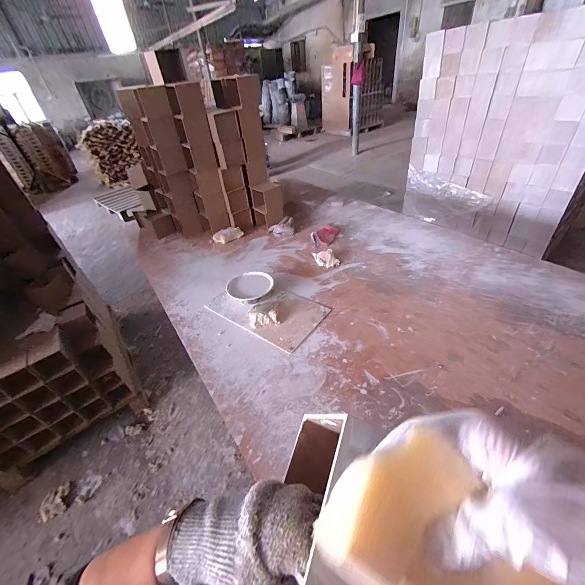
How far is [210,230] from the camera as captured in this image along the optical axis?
1.49 metres

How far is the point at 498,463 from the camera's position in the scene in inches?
6.05

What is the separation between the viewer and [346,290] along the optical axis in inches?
41.65

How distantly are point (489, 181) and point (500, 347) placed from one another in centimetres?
155.2

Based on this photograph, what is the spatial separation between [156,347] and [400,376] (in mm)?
1733

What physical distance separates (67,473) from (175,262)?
1162 mm

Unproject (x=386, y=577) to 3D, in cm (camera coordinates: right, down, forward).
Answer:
(4.4, 13.3, 13.3)

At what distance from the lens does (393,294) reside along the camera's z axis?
101.0 centimetres

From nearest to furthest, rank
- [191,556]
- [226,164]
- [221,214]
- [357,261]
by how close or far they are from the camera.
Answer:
[191,556]
[357,261]
[226,164]
[221,214]

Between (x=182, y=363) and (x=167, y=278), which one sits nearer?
(x=167, y=278)

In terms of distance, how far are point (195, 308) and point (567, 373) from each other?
1.11 meters

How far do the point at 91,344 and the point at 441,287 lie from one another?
4.829 feet

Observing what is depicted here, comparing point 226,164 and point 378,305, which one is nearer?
point 378,305

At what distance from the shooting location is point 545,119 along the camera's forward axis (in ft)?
5.09

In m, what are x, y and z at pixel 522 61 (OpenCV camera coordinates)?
(1.208, -1.214, 1.493)

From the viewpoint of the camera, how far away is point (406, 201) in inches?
89.70

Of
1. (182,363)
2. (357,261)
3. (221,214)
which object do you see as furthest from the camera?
(182,363)

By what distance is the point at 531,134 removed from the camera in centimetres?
161.9

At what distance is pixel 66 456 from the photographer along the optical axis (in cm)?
139.3

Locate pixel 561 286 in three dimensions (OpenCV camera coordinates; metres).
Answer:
(0.865, -0.020, 0.915)

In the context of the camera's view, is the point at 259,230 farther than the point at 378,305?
Yes

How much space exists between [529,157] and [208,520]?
2269 millimetres

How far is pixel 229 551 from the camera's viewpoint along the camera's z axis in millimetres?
209
